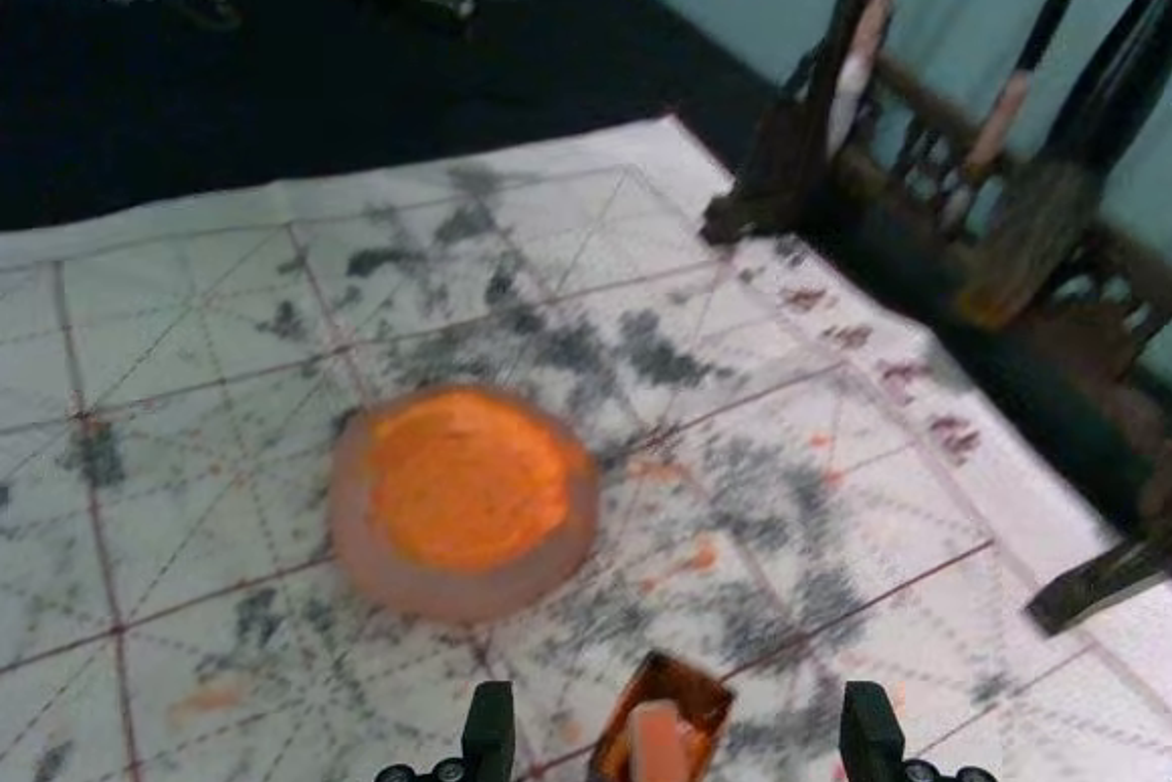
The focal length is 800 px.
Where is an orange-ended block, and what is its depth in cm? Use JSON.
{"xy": [657, 748], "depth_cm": 17.8}
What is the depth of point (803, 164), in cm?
40.8
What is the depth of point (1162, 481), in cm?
26.3
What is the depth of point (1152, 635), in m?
0.288
